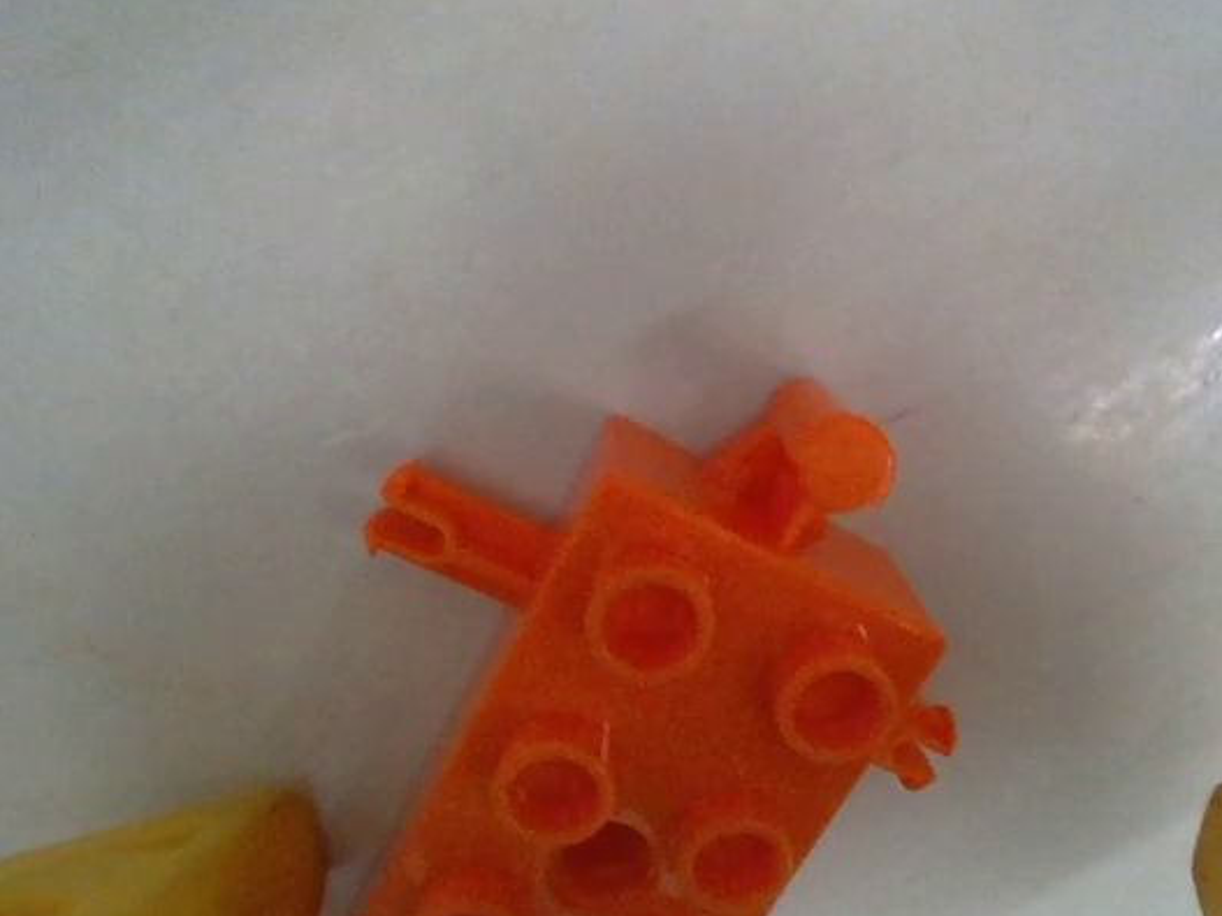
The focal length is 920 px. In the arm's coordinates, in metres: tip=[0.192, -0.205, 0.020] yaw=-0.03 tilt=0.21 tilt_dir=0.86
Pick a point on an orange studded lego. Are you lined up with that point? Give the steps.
Orange studded lego: at (671, 729)
Going straight down, the gripper lands at: (756, 834)
Error right in the image ~ -0.009 m
Error up in the image ~ 0.021 m
Image right, in the arm's axes = (cos(yaw), sin(yaw)) = (cos(-0.03), sin(-0.03)) = (1.000, -0.030)
Image up, in the arm's axes = (-sin(yaw), cos(yaw)) = (0.030, 1.000)
Move = error right * image right + error up * image up = -0.009 * (1.000, -0.030) + 0.021 * (0.030, 1.000) = (-0.008, 0.021) m
New position = tip + move = (0.192, -0.205) + (-0.008, 0.021) = (0.184, -0.184) m
Length of the move = sqrt((-0.008)**2 + 0.021**2) = 0.022 m
Lined up (within 0.02 m)? 0.022 >= 0.02, so no
